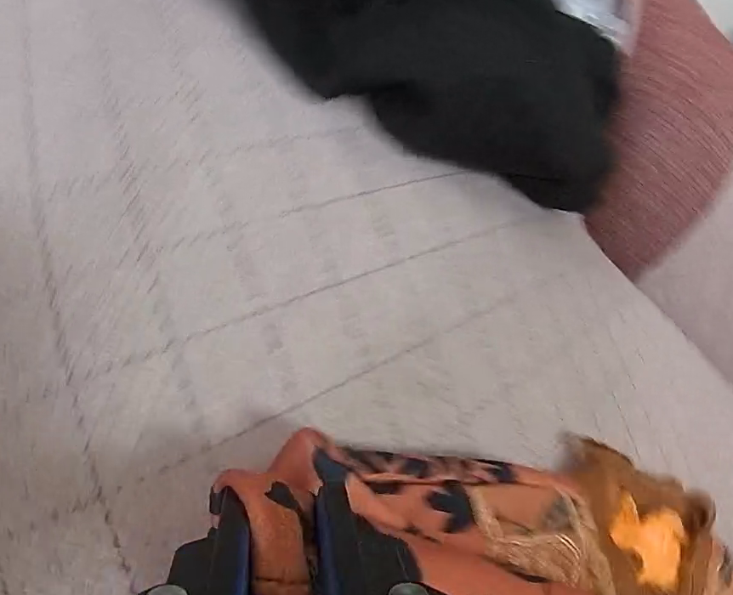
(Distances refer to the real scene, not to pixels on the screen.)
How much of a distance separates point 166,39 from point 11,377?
0.633ft

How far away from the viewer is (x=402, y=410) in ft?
0.653

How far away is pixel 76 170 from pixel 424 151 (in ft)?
0.625

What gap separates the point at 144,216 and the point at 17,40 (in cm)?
12.9

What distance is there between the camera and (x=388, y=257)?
23.7 cm

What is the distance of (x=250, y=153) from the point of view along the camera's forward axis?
8.78 inches

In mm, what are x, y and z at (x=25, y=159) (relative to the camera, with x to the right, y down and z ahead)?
(-128, -59, 165)

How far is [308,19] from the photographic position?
27.4 centimetres

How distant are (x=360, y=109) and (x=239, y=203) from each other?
0.115 meters

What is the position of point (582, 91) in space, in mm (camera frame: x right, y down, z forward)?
(156, -147, 324)

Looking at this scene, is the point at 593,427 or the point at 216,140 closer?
the point at 216,140

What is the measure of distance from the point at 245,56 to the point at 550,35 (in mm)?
205

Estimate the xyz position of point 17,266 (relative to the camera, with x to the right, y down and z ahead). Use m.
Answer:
(-0.115, -0.014, 0.145)

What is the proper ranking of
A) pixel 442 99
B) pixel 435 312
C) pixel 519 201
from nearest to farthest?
pixel 435 312, pixel 442 99, pixel 519 201

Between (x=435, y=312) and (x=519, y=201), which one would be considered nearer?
(x=435, y=312)

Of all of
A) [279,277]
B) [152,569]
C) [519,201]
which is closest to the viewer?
[152,569]

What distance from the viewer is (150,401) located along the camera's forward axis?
14.8 centimetres

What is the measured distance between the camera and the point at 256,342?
179 millimetres

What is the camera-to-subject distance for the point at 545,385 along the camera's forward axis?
260 millimetres

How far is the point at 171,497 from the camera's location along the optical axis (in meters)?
0.137

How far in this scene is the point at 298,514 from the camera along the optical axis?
109 mm

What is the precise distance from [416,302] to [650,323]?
27.0 cm

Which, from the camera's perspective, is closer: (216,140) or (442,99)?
(216,140)
